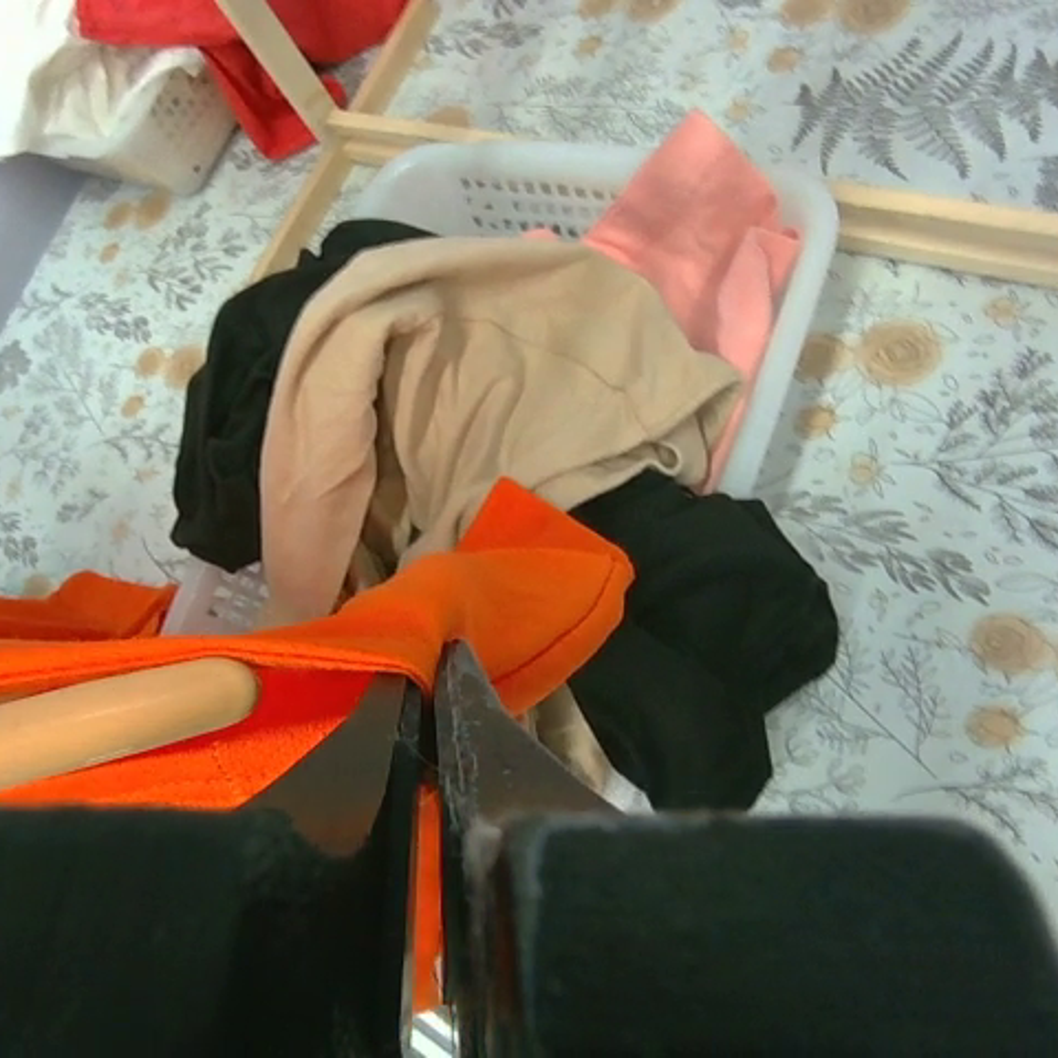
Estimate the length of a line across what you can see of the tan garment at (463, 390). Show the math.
Actual size: about 19.7 cm
Edges: (262, 462), (671, 317)
Size in pixels = sqrt((671 - 262)^2 + (462 - 317)^2) = 434 px
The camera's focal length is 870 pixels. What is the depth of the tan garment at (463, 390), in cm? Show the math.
Depth = focal length * actual size / size in pixels = 870 * 19.7 / 434 = 39.5 cm
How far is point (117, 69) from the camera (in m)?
0.645
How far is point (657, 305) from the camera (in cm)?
39.1
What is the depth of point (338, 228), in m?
0.492
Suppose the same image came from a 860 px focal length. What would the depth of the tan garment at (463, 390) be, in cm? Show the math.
Depth = focal length * actual size / size in pixels = 860 * 19.7 / 434 = 39.0 cm
